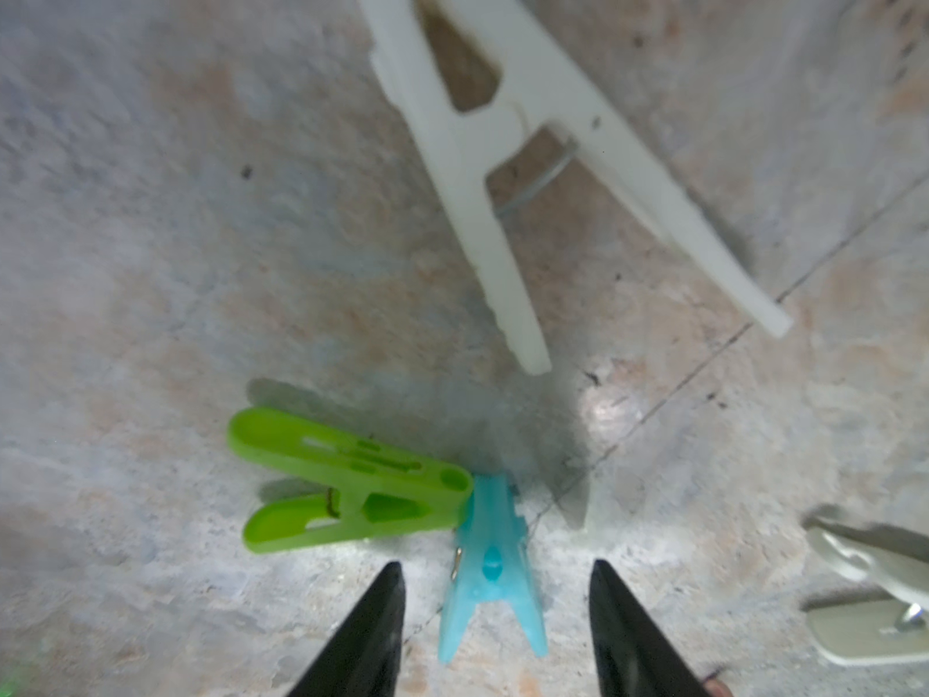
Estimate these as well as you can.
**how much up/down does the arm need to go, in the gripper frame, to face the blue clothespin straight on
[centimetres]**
1.0 up

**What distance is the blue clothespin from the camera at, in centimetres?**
8.6

